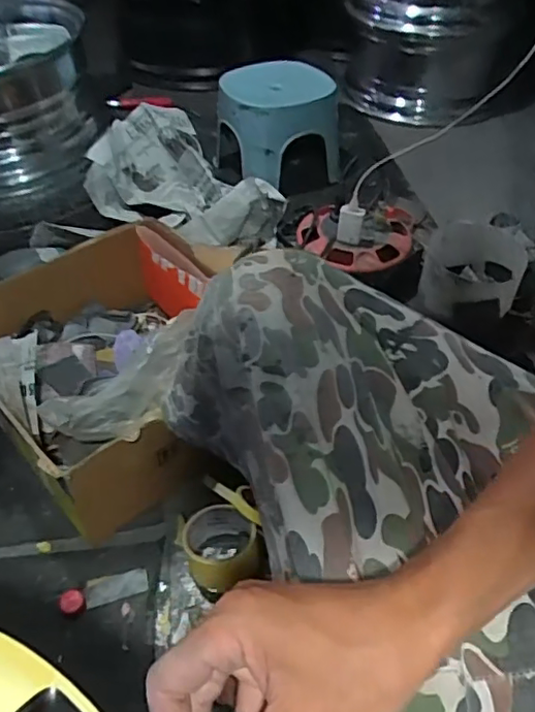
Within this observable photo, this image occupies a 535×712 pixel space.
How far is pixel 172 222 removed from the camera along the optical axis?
117.0 centimetres

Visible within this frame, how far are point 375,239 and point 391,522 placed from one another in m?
0.804

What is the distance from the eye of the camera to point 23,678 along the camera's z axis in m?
0.306

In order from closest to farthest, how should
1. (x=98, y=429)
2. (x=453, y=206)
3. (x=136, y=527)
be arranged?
(x=98, y=429), (x=136, y=527), (x=453, y=206)

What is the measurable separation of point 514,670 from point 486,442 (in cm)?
13.7

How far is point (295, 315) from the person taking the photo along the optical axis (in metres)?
0.406

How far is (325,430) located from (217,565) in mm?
380

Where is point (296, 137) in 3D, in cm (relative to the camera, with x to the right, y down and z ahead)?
(6.2, -45.9, 126.4)

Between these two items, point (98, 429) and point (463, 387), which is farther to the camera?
point (98, 429)

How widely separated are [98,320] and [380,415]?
0.691 metres

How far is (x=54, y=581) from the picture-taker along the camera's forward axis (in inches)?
28.25

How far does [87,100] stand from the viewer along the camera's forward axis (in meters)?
1.209

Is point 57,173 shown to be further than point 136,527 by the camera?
Yes

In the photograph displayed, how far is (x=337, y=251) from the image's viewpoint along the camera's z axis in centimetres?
104.4

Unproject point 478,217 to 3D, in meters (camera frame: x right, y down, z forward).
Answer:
(0.517, -0.340, 1.471)

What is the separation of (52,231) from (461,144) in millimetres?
953

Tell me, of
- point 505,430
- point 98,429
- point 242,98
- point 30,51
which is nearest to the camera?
point 505,430

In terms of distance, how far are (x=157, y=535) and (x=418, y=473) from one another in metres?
0.502

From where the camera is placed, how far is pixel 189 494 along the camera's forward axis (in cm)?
78.6

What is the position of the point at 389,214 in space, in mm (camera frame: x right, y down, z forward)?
(220, -256, 1082)

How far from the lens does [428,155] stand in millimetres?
1369

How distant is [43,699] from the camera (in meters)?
0.303

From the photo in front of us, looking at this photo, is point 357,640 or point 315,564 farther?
point 315,564
